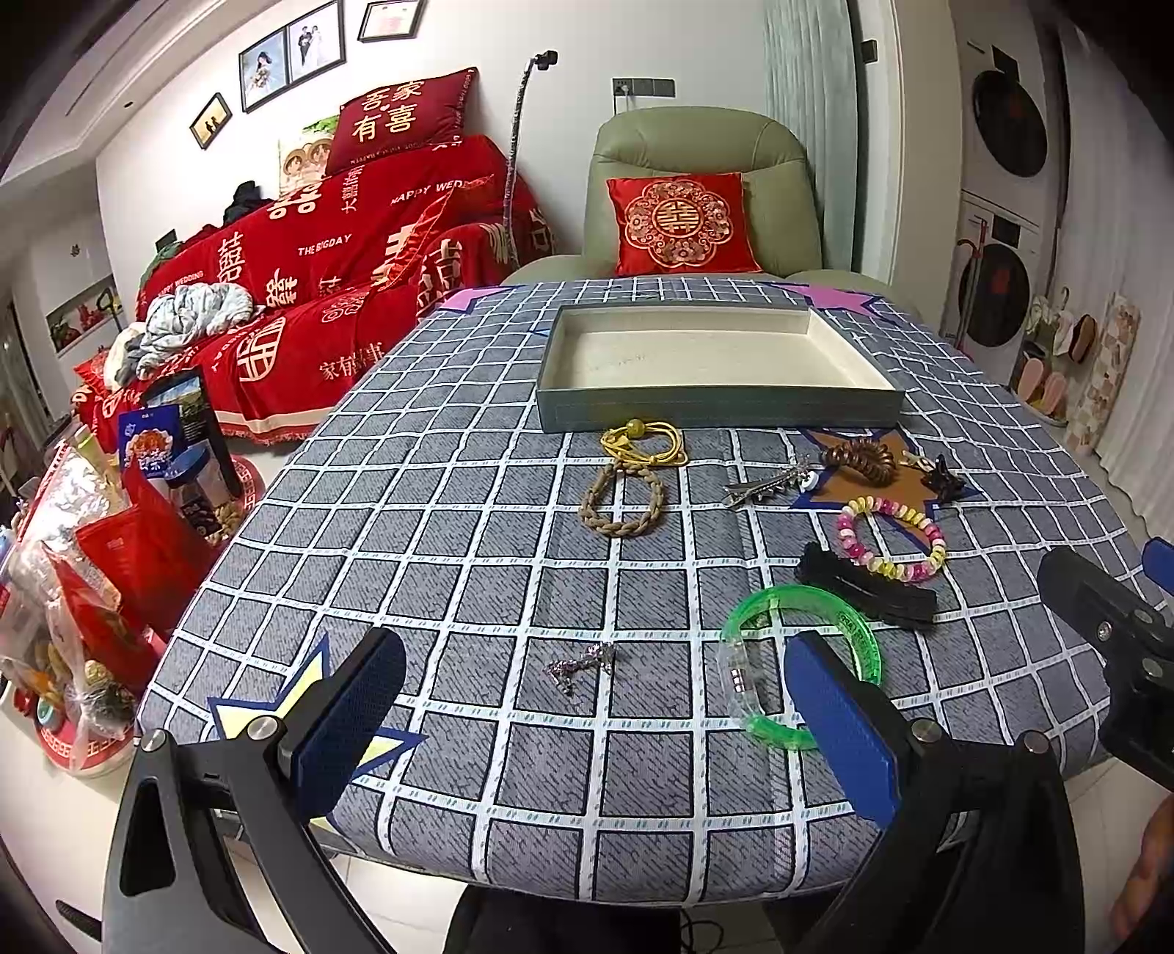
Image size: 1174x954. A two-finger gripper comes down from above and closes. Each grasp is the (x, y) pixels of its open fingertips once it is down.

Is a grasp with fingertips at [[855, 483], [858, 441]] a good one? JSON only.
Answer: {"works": true}

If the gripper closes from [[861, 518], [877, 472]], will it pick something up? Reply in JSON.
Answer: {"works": false, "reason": "finger_hits_object"}

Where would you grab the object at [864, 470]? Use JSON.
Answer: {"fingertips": [[822, 445], [903, 481]]}

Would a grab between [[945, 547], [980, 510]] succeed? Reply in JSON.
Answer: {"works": false, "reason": "misses"}

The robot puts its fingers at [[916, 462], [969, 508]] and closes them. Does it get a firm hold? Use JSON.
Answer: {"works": true}

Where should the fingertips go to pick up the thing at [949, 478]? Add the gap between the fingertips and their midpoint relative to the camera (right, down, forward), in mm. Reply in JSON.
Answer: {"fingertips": [[919, 467], [963, 503]], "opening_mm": 45, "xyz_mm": [247, -12, 250]}

